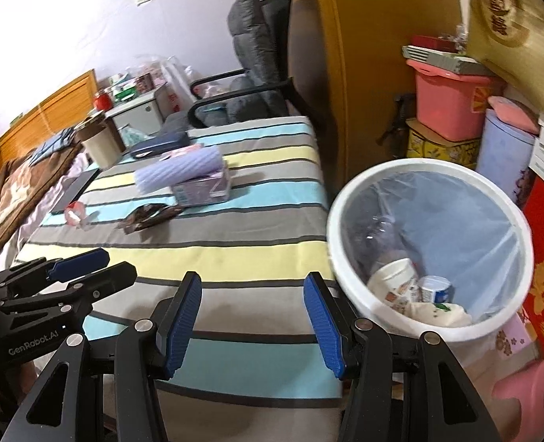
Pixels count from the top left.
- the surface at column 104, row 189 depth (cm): 40.9
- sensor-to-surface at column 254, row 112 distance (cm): 61.6
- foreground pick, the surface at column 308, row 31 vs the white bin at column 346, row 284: white bin at column 346, row 284
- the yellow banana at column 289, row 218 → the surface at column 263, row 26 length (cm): Yellow banana not visible.
